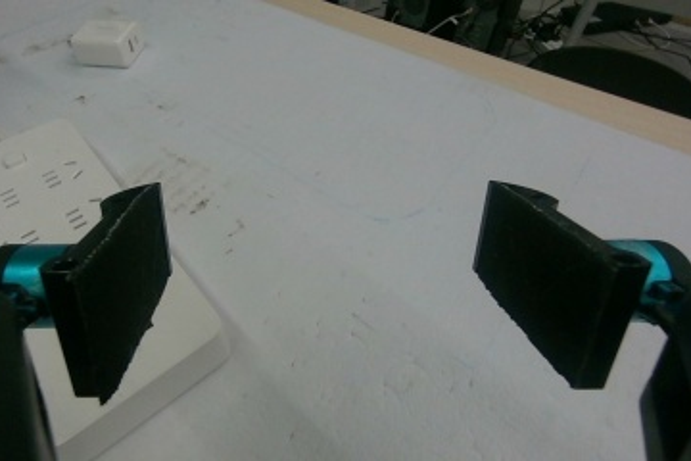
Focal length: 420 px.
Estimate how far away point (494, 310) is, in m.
0.23
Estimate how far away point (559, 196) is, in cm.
27.8
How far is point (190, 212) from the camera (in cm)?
27.7
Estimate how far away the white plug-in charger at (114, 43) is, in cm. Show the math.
Real size ≈ 6.3 cm
Opposite edges: (71, 43), (142, 43)
Size in pixels = 142 − 71 = 71 px
Distance = focal length × real size ÷ size in pixels = 420 × 6.3 ÷ 71 = 37.3 cm
